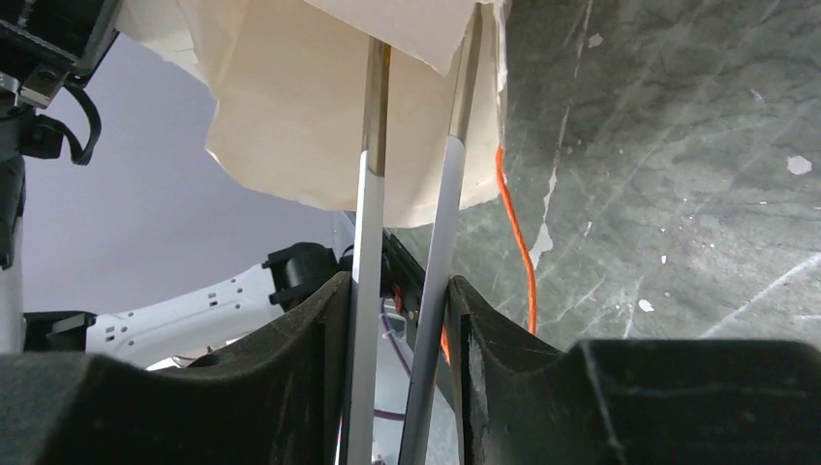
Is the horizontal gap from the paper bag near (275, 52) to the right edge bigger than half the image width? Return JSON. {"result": "yes"}
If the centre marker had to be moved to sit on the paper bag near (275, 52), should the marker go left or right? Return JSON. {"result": "left"}
